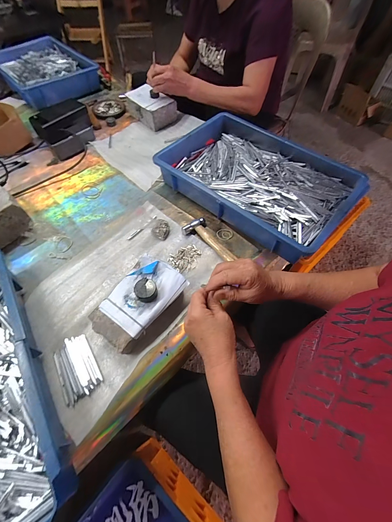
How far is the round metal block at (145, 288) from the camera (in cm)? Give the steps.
Opposite edges: (145, 277), (145, 302)
True size ≈ 4.6 cm
Size in pixels = 302 - 277 = 25 px
Focal length ≈ 230 px
Distance from the camera = focal length × true size / size in pixels = 230 × 4.6 / 25 = 42.3 cm
